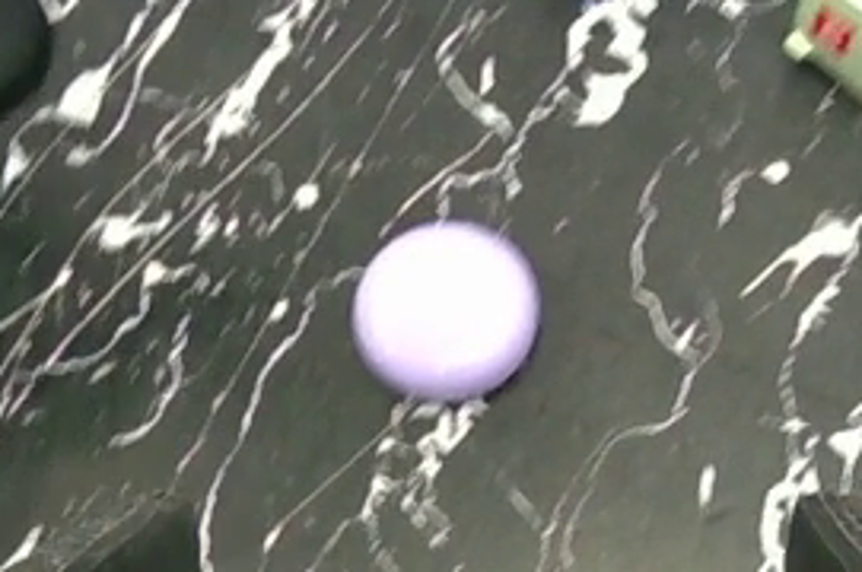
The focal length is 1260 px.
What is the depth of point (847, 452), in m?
0.33
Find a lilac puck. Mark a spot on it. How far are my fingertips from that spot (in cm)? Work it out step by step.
Where the fingertips would meet: pixel (490, 515), depth ~ 14.9 cm
Lilac puck: pixel (446, 313), depth ~ 33.0 cm
Ahead = object depth - fingertip depth = 33.0 - 14.9 = 18.1 cm
Right of the fingertips ~ -2.1 cm
Down from the fingertips ~ -3.3 cm
Distance = sqrt(ahead**2 + right**2 + down**2) = sqrt(18.1**2 + (-2.1)**2 + (-3.3)**2) = 18.5 cm
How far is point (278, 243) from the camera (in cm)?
36.2
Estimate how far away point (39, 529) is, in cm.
33.7
